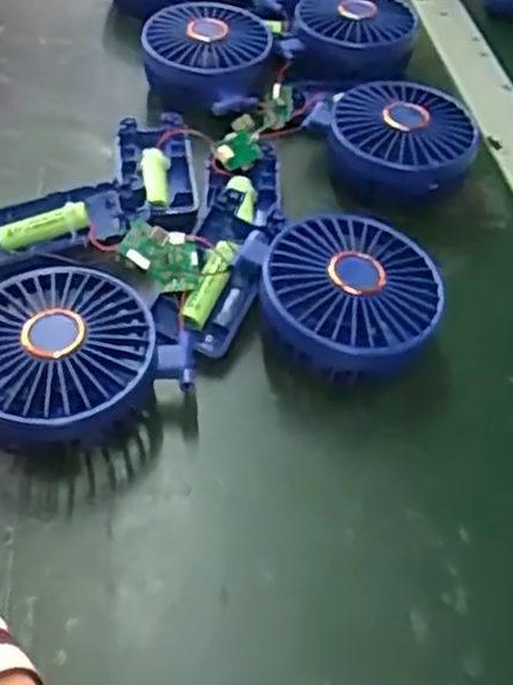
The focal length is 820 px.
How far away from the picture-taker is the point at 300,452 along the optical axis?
389 mm

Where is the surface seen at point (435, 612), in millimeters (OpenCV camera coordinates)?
(71, 107, 342)

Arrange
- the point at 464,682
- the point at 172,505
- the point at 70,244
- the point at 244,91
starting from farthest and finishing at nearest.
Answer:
1. the point at 244,91
2. the point at 70,244
3. the point at 172,505
4. the point at 464,682

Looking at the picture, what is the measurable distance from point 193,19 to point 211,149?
125mm

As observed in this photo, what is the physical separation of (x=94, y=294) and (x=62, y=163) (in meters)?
0.159

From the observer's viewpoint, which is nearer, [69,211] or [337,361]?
[337,361]

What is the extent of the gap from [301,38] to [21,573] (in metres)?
0.394

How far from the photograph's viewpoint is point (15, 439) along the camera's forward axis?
0.357 m

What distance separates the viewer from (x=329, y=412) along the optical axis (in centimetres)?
40.4

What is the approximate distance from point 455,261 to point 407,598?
0.648 feet

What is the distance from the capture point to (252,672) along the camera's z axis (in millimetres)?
332

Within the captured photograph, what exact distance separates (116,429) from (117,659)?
0.314ft

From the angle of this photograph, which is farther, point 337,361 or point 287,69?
point 287,69

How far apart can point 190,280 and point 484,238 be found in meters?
0.185

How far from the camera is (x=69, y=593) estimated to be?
1.124 ft

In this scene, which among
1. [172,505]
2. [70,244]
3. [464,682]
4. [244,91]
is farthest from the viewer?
[244,91]

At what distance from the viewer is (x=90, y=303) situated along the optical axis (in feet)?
1.264

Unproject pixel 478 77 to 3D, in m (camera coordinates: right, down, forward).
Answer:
(0.165, -0.196, 0.593)

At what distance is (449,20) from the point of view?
64.4 cm

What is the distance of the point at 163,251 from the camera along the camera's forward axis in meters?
0.408

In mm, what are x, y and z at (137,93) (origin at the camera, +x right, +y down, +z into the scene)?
(-82, -171, 545)

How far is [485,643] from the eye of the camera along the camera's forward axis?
1.111ft

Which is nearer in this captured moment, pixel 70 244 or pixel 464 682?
pixel 464 682
